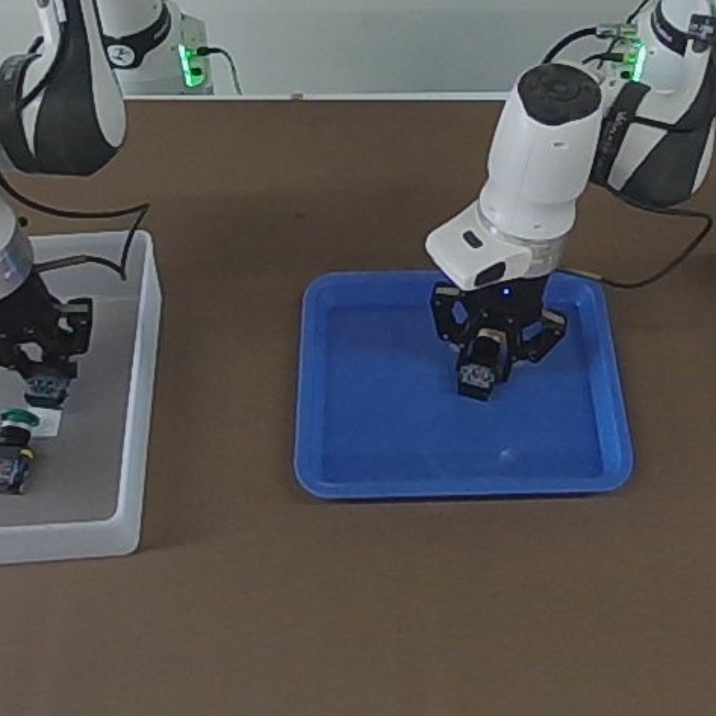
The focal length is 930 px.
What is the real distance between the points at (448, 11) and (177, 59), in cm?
74.9
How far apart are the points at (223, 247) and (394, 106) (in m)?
0.31
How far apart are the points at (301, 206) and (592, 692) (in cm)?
62.7
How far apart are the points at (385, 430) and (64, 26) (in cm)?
48.5
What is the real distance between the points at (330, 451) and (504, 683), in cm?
27.3
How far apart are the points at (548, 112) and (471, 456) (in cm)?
37.5
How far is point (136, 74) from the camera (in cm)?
131.4
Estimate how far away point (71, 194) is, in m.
1.14
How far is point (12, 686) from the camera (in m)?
0.81
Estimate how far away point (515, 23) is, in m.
1.95
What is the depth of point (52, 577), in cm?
86.1
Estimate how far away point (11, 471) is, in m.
0.90
